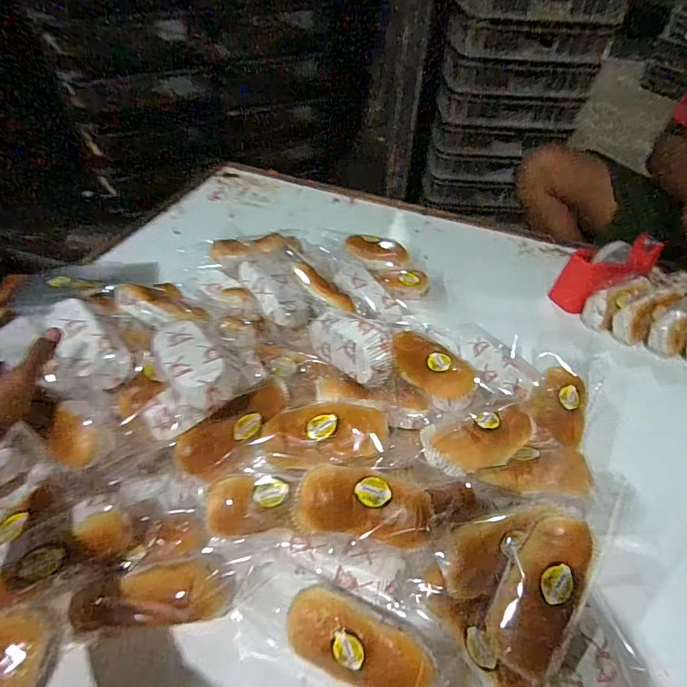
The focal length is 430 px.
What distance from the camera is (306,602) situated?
420mm

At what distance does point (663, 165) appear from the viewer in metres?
0.922

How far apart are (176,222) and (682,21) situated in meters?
2.474

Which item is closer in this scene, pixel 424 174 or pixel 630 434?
pixel 630 434

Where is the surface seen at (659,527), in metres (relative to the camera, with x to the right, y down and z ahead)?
(0.394, 0.230, 0.533)

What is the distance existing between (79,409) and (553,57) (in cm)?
131.7

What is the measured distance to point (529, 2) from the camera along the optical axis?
103.9 centimetres

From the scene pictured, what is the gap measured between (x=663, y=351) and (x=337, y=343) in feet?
1.858

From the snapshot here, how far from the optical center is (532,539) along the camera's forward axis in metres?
0.419

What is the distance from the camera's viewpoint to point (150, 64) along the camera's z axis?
1164 mm

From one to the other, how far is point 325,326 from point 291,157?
3.633 feet

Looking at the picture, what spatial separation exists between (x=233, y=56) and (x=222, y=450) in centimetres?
122.8

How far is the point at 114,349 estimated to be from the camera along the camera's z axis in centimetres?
49.9

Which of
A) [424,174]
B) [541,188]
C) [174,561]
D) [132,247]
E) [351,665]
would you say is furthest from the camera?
[424,174]

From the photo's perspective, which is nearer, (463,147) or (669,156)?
(669,156)

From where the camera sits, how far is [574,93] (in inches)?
44.56

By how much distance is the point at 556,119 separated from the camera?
118.6 centimetres

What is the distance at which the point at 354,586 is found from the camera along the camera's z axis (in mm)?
441

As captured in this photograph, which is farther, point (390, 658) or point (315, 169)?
point (315, 169)

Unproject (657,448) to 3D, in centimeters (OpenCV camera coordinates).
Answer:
(43.7, 14.6, 59.3)

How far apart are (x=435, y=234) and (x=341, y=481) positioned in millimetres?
685

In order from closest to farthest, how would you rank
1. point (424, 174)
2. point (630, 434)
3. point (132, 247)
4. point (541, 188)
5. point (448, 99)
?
1. point (630, 434)
2. point (132, 247)
3. point (541, 188)
4. point (448, 99)
5. point (424, 174)

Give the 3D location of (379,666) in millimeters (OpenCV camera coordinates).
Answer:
(33, 299, 395)
